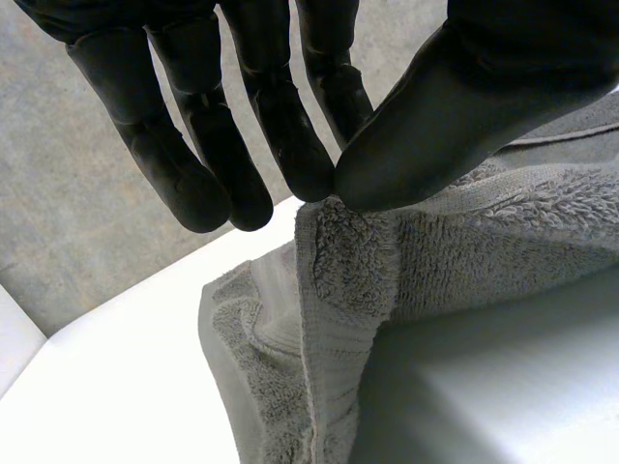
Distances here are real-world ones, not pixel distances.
The spot at (26, 430) and the spot at (112, 365) are 0.090 m apart.
Checking the spot at (88, 350) against the spot at (26, 430), the one with less depth is the spot at (26, 430).
Of the spot at (358, 20) and the spot at (66, 423), the camera is closer to the spot at (66, 423).
For the spot at (181, 376) versus the spot at (189, 276), the deeper object is the spot at (189, 276).
From the spot at (66, 423) to the spot at (181, 376) it is 0.127 m.
The distance from the camera to the spot at (112, 365) is 0.420 m.
The actual distance between the spot at (358, 20) and the spot at (88, 350) is close to 0.750 m.
